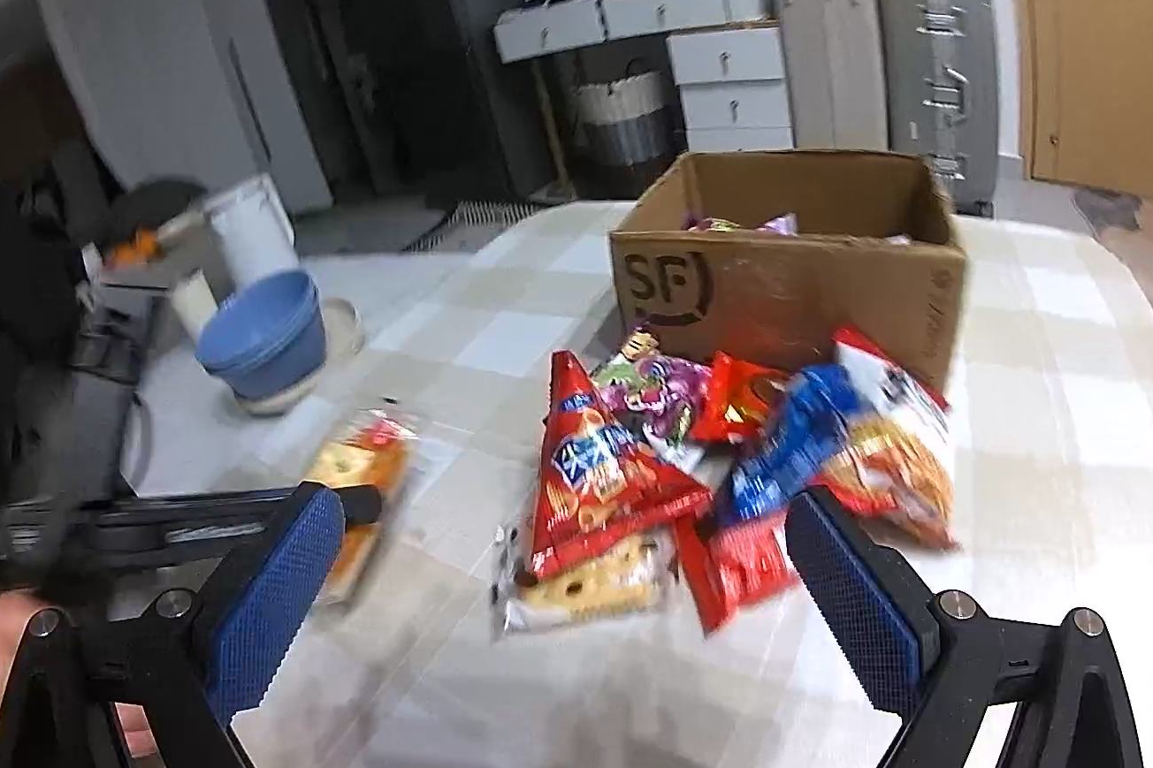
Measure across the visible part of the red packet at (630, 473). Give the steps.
True size: about 7.2 cm
Edge pixels: (540, 463), (698, 482)
Size in the image = sqrt((698 - 540)^2 + (482 - 463)^2) = 159 px
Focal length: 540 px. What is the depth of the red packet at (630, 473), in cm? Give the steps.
Distance = focal length * true size / size in the image = 540 * 7.2 / 159 = 24.5 cm
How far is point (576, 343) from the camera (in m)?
0.42
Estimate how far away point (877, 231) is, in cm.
34.2
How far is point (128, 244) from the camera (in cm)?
105.9
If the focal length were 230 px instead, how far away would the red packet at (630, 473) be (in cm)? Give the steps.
Distance = focal length * true size / size in the image = 230 * 7.2 / 159 = 10.4 cm
